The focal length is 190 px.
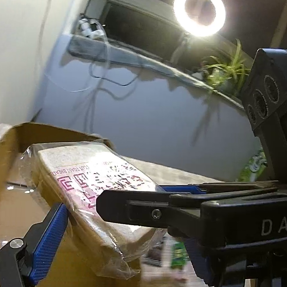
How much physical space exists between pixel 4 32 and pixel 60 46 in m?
0.419

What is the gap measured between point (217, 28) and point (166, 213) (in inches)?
39.98

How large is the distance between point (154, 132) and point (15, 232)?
0.731 metres

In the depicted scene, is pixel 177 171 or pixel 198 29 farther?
pixel 198 29

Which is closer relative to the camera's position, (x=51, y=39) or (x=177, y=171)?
(x=177, y=171)

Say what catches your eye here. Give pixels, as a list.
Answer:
- ring light (199,11)

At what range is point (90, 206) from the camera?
111 mm

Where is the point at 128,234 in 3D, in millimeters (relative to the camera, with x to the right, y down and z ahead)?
(-8, 55, 108)

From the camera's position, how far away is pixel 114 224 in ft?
0.359

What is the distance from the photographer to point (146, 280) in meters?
0.199

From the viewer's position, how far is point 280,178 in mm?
108

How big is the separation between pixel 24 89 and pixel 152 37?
119.7 cm

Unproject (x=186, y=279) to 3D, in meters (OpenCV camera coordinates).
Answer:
(0.067, 0.190, 0.219)

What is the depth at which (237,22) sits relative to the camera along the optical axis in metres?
1.330

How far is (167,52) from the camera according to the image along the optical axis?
1.416 meters

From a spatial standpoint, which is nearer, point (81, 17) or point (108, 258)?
point (108, 258)

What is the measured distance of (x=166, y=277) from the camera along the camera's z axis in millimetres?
212

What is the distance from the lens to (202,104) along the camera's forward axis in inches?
32.56
